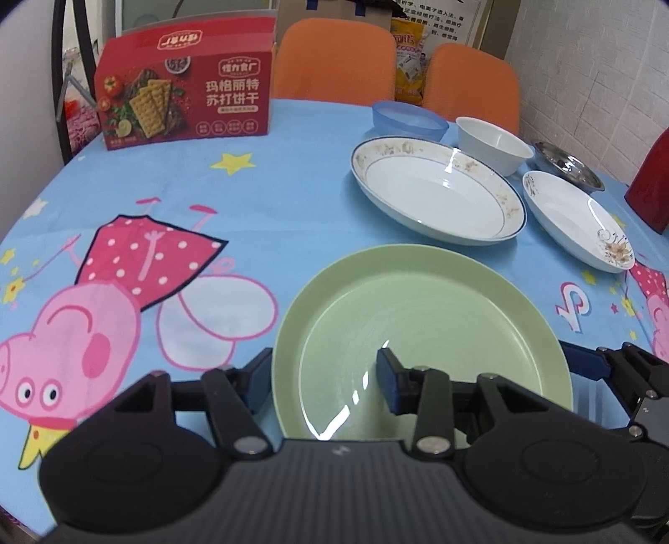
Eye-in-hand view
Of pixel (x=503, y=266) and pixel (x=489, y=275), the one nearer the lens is pixel (x=489, y=275).
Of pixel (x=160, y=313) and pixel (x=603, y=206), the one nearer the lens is pixel (x=160, y=313).
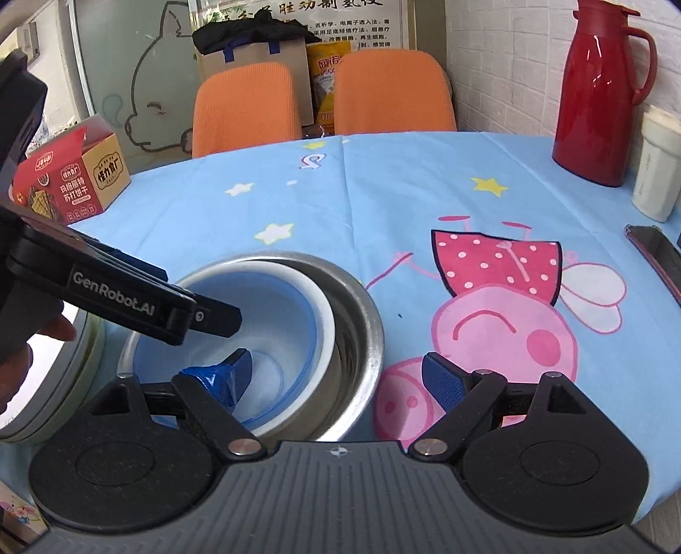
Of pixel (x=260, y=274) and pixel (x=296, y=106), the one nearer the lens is pixel (x=260, y=274).
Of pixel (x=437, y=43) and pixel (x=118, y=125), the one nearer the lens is pixel (x=437, y=43).
